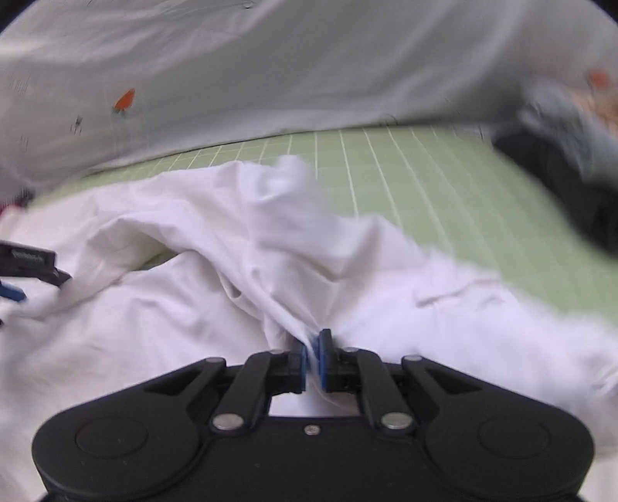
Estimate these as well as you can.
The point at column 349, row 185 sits 12 in from the camera.
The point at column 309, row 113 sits 16 in from the camera.
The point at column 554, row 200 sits 11 in from the camera.
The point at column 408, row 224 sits 10 in from the camera.
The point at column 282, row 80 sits 15 in from the camera.
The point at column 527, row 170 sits 12 in from the camera.
